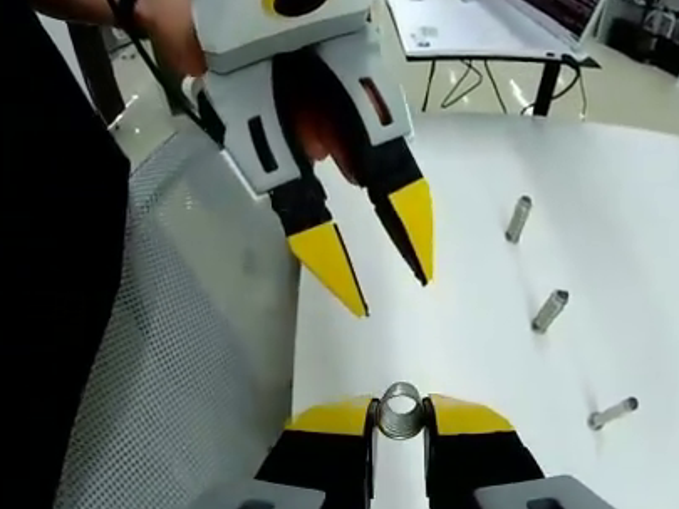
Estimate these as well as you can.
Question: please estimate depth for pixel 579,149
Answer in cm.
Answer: 44.2 centimeters.

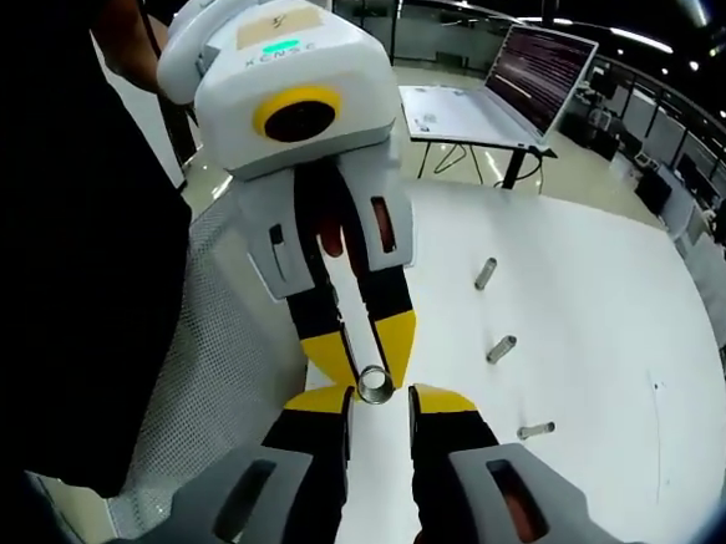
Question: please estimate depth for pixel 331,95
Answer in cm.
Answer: 6.2 centimeters.

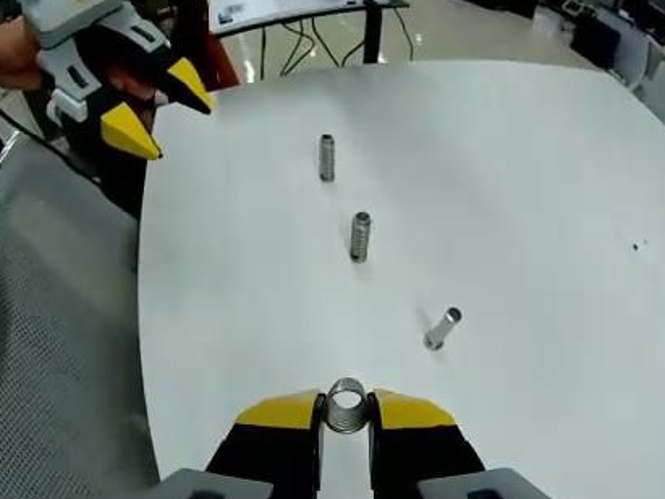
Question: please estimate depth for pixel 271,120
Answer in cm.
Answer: 45.1 centimeters.

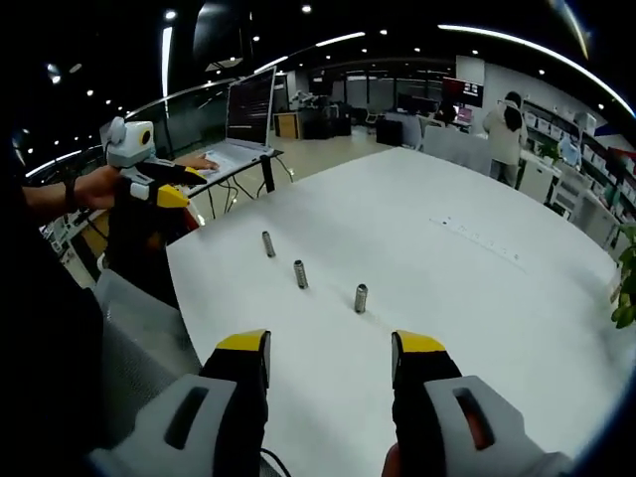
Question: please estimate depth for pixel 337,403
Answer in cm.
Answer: 20.2 centimeters.

